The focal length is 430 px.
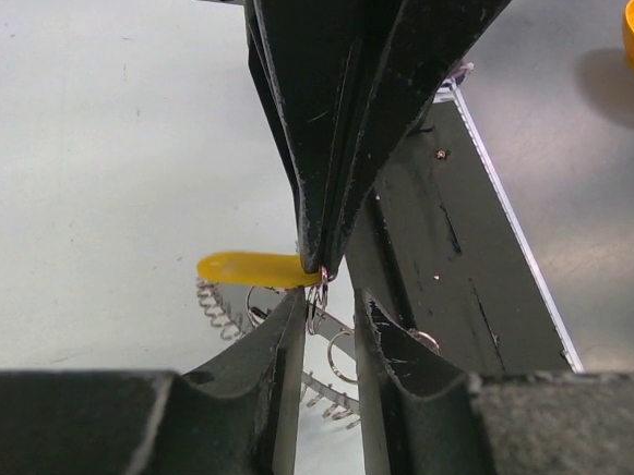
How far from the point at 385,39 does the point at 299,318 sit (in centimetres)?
8.7

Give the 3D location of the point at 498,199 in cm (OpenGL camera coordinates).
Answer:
(17.4, 3.6, -40.2)

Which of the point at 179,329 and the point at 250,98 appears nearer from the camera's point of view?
the point at 179,329

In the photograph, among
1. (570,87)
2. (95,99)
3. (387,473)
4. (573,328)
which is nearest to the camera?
(387,473)

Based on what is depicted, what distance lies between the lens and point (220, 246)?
363 mm

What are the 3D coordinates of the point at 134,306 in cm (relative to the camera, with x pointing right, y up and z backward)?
(-14.1, -5.4, -33.3)

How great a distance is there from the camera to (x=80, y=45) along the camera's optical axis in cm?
45.7

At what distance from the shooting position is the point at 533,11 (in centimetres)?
55.2

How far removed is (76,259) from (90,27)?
0.278 meters

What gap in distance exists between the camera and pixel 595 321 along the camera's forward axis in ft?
1.162

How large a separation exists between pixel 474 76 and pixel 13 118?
0.473 metres

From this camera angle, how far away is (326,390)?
31.4 cm

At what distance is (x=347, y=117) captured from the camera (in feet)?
0.359

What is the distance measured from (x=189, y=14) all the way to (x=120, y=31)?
77 mm

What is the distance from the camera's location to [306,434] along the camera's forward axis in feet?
0.985

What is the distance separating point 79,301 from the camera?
0.332m

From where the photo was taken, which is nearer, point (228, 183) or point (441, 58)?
point (441, 58)

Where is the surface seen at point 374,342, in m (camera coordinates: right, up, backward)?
(0.014, -0.025, -0.099)

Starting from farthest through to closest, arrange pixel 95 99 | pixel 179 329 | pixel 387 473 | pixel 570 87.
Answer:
pixel 570 87
pixel 95 99
pixel 179 329
pixel 387 473

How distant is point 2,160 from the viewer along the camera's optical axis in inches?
15.09

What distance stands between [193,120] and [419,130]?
0.741 feet

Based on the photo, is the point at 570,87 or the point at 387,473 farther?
the point at 570,87

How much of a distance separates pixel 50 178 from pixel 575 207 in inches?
19.25
